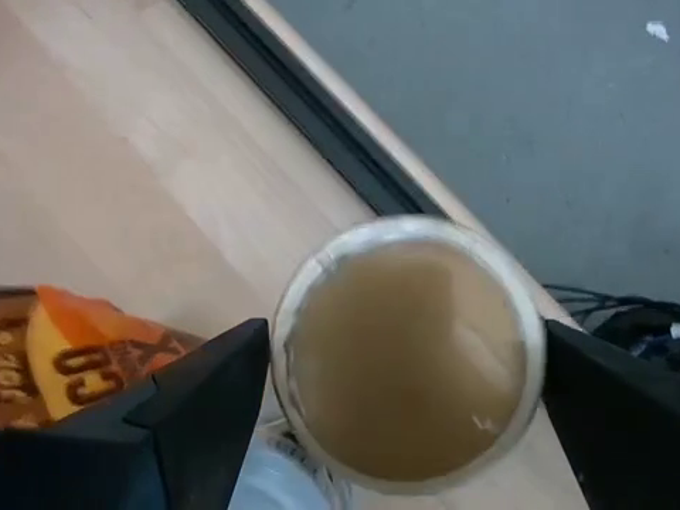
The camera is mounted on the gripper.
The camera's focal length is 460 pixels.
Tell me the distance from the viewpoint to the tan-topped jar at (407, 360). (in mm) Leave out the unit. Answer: 95
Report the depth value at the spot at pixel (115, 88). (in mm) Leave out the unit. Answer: 228
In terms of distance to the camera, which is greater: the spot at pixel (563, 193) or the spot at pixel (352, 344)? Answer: spot at pixel (563, 193)
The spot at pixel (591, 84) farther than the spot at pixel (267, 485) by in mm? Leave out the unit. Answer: 894
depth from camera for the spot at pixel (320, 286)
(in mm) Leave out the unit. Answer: 99
